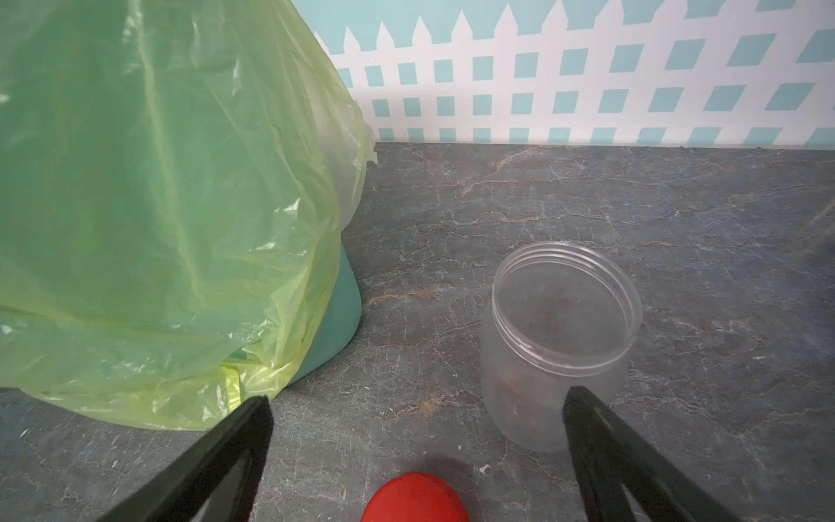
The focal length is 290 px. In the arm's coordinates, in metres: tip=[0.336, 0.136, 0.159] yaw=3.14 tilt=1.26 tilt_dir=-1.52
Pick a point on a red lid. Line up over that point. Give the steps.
Red lid: at (414, 498)
Going straight down, the gripper lands at: (445, 490)
Gap right in the image ~ -0.018 m
Gap up in the image ~ -0.003 m
Image right, in the arm's axes = (cos(yaw), sin(yaw)) = (cos(3.14), sin(3.14)) = (-1.000, 0.002)
Image up, in the arm's axes = (-sin(yaw), cos(yaw)) = (-0.002, -1.000)
Move = gap right * image right + gap up * image up = -0.018 * (-1.000, 0.002) + (-0.003) * (-0.002, -1.000) = (0.018, 0.003) m
Target = tip + move = (0.336, 0.136) + (0.018, 0.003) = (0.354, 0.139) m
Distance to move = sqrt(0.018**2 + 0.003**2) = 0.018 m
Lined up to begin with (within 0.02 m)? 0.018 < 0.02, so yes
